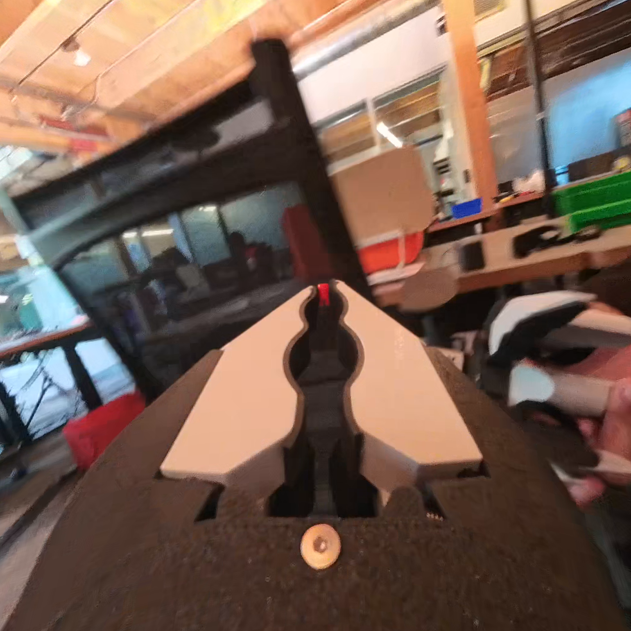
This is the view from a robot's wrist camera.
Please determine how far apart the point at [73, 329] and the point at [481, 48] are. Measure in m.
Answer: 4.752 meters
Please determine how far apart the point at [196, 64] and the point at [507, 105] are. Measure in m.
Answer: 3.798 meters
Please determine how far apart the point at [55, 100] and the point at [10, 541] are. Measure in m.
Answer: 4.917 meters
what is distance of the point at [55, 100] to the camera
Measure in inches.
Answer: 165.5 inches
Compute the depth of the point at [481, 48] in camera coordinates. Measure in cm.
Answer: 362.0 centimeters
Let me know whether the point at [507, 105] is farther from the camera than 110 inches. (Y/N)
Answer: Y
